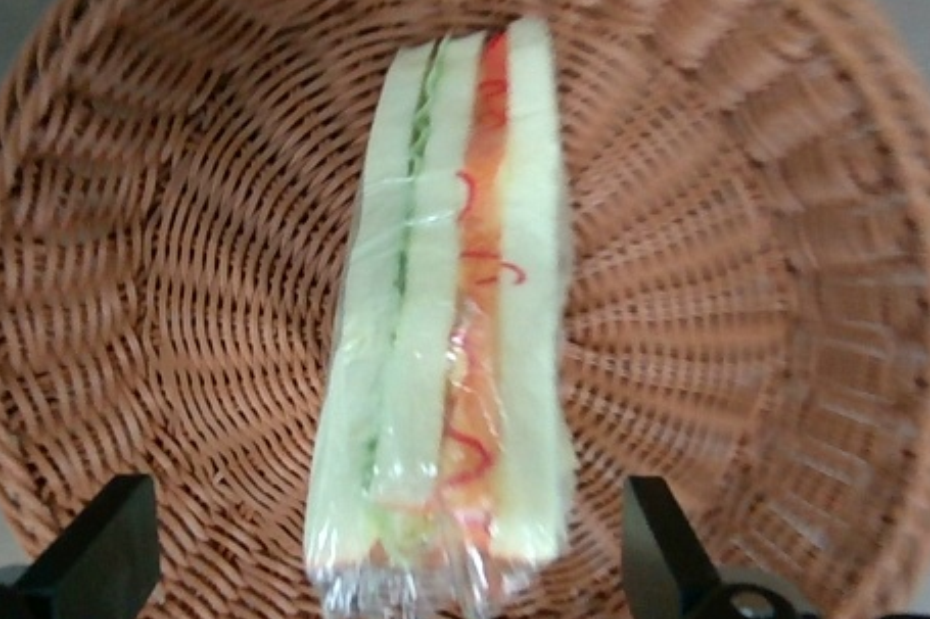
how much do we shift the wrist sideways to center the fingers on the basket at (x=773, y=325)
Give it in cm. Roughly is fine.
11 right
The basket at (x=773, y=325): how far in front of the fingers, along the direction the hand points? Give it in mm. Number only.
92
